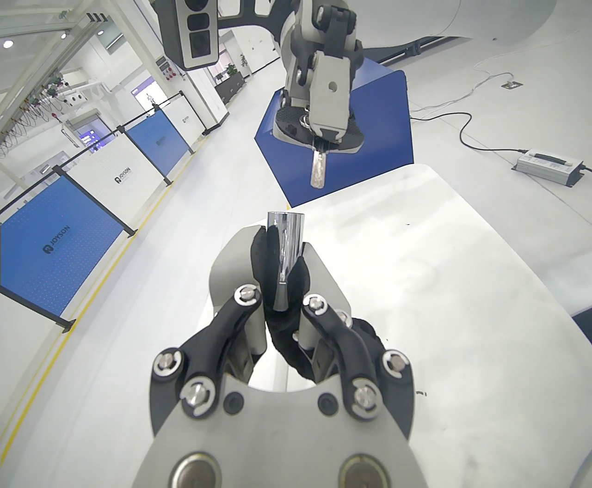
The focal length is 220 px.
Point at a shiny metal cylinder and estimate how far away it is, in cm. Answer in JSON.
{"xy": [288, 224], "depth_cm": 11.2}
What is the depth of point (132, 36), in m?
4.146
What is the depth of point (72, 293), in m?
2.320
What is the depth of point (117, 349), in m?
1.596
